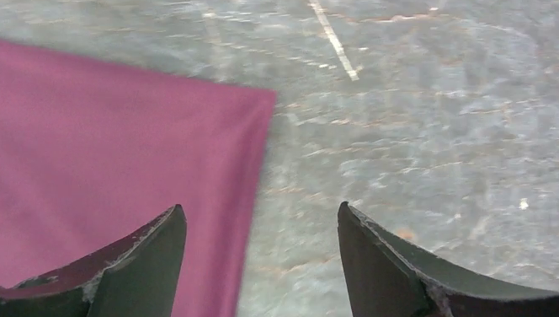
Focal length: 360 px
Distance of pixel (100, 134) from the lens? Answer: The range from the camera to pixel (100, 134) is 235 mm.
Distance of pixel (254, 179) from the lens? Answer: The range from the camera to pixel (254, 179) is 264 mm.
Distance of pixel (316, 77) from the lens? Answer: The range from the camera to pixel (316, 77) is 273 mm.
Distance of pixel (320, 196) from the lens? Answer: The range from the camera to pixel (320, 196) is 281 mm.
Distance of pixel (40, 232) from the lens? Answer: The range from the camera to pixel (40, 232) is 229 mm.
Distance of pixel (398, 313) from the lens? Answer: The range from the camera to pixel (398, 313) is 82 mm.
